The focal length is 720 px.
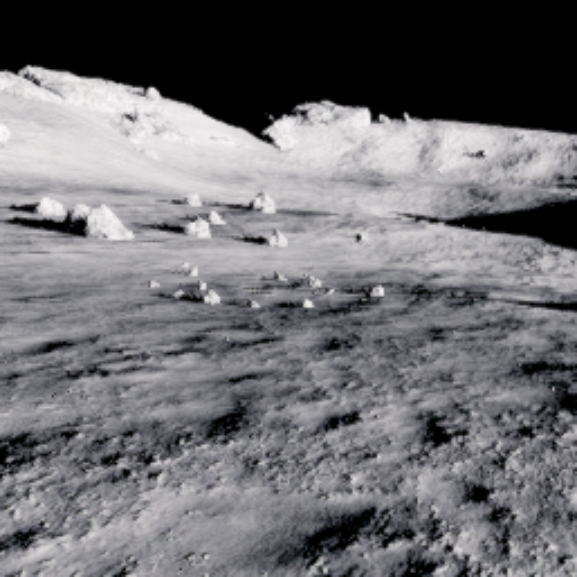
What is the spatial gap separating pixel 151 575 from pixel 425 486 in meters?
2.43

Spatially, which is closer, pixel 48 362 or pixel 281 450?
pixel 281 450

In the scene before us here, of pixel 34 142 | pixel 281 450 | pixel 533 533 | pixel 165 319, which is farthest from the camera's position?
pixel 34 142

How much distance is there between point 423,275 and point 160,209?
64.8 ft

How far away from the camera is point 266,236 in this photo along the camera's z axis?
33423mm

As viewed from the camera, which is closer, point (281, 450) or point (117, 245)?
point (281, 450)

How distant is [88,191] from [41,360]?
42013 mm

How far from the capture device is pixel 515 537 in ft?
17.5

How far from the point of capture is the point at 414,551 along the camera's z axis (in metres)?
5.15

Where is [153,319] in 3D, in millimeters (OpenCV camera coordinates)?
(-2282, 512, 13198)

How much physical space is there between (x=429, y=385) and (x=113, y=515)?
4.73 meters

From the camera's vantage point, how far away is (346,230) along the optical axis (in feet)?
126

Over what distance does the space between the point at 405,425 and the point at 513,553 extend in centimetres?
261

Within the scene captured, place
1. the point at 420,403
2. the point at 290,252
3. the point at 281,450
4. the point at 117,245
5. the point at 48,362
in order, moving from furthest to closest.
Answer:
the point at 290,252
the point at 117,245
the point at 48,362
the point at 420,403
the point at 281,450

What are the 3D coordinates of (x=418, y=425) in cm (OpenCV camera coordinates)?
(142, 144, 767)

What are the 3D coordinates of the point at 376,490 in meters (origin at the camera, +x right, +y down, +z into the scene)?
(0.77, 1.67, 6.11)

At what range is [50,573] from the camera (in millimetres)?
4891

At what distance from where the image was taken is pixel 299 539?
5.30 metres

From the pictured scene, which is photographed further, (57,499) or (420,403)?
(420,403)

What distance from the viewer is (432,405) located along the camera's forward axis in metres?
8.34

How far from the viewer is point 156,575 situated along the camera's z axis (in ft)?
15.9

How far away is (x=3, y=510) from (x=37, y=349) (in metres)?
5.21

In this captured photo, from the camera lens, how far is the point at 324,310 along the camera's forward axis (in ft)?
49.0
